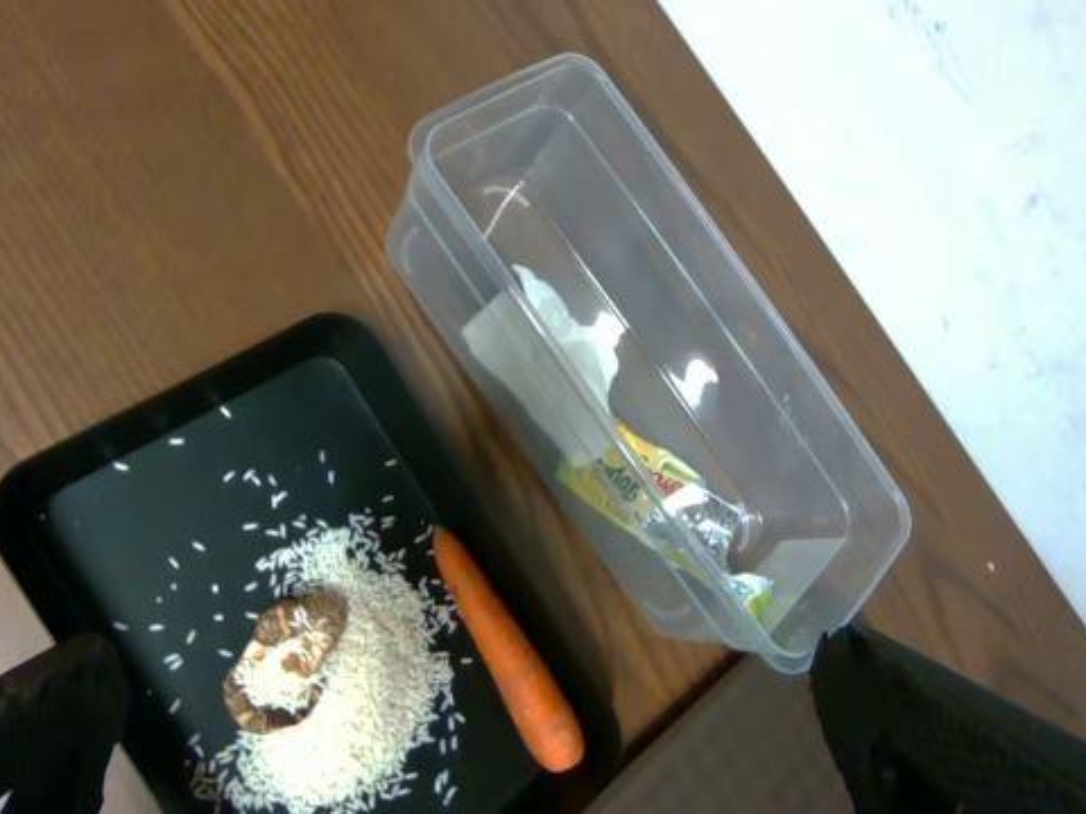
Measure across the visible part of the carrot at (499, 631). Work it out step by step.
Actual size ≈ 13.1 cm
Edge pixels: (449, 533), (568, 766)
Size in the image = √((568 - 449)² + (766 - 533)²) = 262 px
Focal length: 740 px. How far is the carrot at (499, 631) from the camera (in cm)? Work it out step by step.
Distance = focal length · actual size / size in the image = 740 · 13.1 / 262 = 37.0 cm
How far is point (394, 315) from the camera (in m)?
0.42
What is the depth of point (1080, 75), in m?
0.41
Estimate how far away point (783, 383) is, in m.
0.41
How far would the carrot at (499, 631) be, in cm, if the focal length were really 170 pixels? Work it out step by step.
Distance = focal length · actual size / size in the image = 170 · 13.1 / 262 = 8.5 cm
